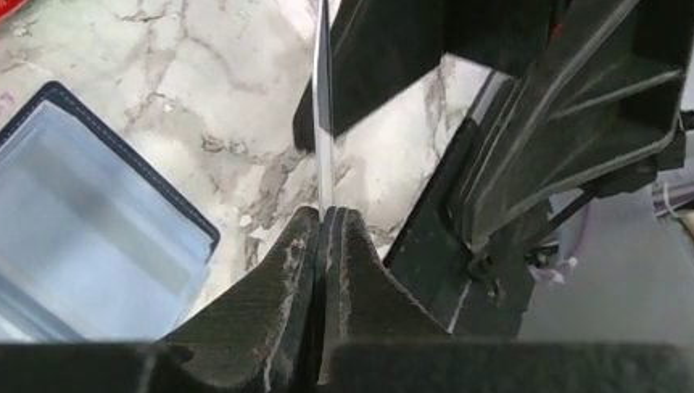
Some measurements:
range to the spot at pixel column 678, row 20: 0.18 meters
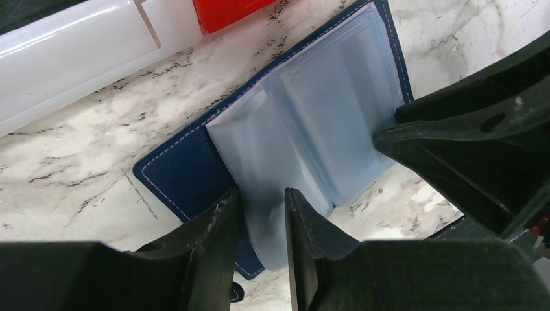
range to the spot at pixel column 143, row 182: 0.14 meters
